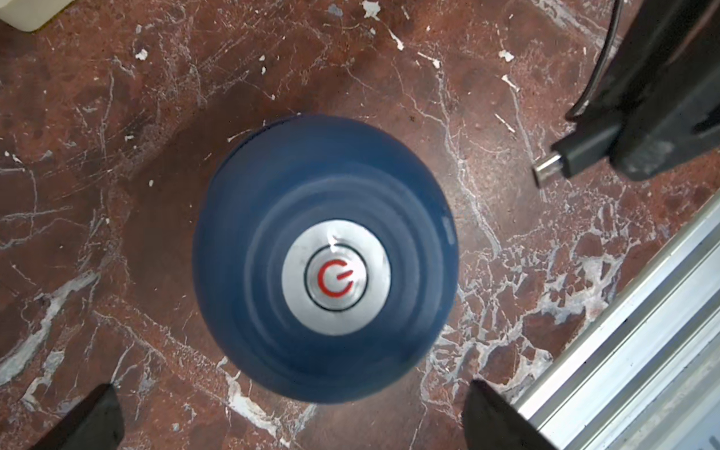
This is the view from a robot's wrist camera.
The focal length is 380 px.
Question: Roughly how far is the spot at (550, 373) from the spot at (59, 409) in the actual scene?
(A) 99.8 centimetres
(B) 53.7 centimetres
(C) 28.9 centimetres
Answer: C

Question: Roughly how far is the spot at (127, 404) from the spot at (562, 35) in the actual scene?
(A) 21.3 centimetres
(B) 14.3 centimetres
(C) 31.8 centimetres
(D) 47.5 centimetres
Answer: C

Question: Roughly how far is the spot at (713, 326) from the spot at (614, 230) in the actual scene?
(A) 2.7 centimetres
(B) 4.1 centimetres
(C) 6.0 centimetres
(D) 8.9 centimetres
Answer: D

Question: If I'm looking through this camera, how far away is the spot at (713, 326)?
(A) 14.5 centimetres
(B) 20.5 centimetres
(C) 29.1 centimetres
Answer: C

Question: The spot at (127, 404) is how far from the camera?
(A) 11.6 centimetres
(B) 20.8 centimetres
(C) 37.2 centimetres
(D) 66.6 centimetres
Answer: B

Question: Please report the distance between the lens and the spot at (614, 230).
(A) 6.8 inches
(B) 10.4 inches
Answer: B

